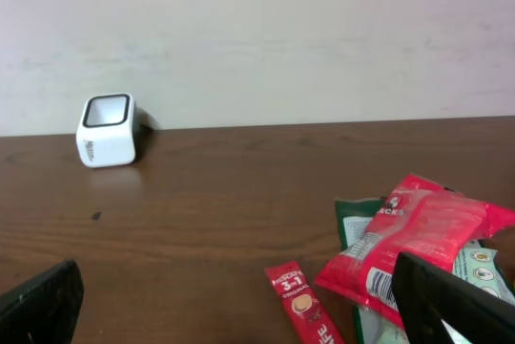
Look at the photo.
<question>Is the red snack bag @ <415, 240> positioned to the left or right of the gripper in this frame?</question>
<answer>To reach the red snack bag @ <415, 240>, the hand has to go right.</answer>
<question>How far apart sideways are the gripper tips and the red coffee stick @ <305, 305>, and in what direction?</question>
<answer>For the fingers to line up with the red coffee stick @ <305, 305>, the hand should shift 62mm to the right.</answer>
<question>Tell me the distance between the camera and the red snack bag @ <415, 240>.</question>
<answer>From where the picture was taken, the red snack bag @ <415, 240> is about 235mm away.</answer>
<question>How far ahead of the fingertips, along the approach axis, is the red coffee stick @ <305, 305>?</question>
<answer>The fingertips would draw even with the red coffee stick @ <305, 305> after a forward move of 117mm.</answer>
